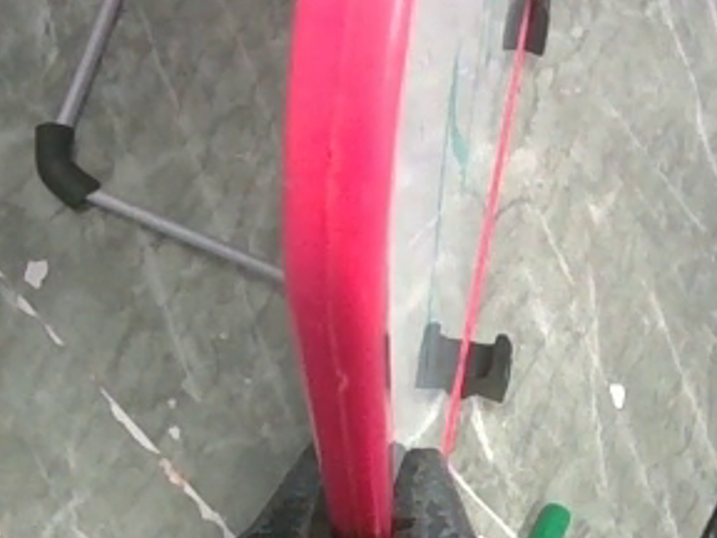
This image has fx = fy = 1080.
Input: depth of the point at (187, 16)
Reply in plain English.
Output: Roughly 15 inches from the viewpoint.
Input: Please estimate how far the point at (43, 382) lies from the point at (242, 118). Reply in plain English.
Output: It's about 5 inches.
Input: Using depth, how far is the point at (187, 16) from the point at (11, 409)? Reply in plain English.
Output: The distance is about 6 inches.
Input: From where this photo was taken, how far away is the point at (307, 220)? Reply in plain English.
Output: The camera is 3 inches from the point at (307, 220).
